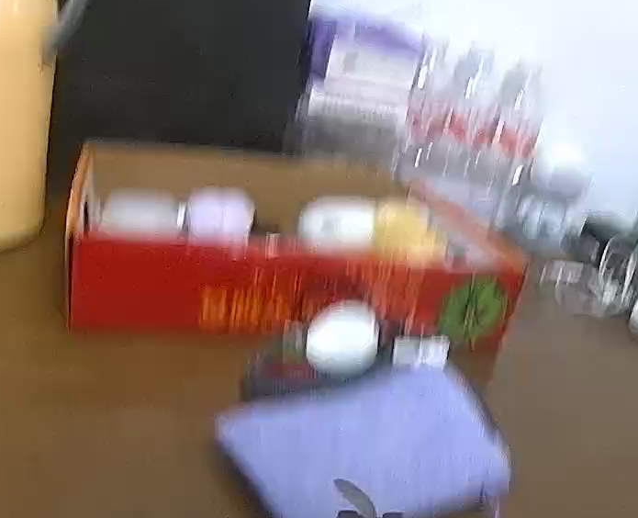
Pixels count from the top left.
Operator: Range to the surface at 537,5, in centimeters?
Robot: Around 78.1 cm.
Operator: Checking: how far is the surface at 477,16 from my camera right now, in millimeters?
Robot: The depth is 778 mm.
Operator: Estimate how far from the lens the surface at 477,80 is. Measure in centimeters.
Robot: Depth: 79.2 cm.
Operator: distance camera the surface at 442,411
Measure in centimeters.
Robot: I'd estimate 36.0 cm.
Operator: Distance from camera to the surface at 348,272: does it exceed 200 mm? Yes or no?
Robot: yes
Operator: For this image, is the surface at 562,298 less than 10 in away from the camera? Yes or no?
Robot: no
